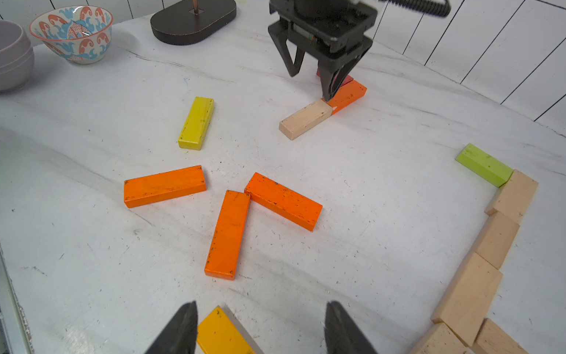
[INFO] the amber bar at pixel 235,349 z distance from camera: 7.8 inches.
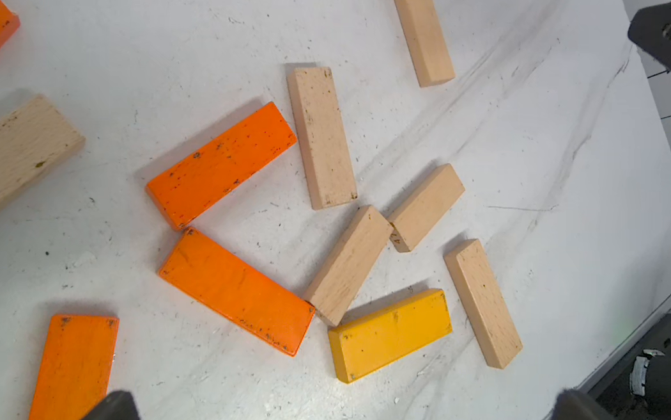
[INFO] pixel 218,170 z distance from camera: 9.6 inches.
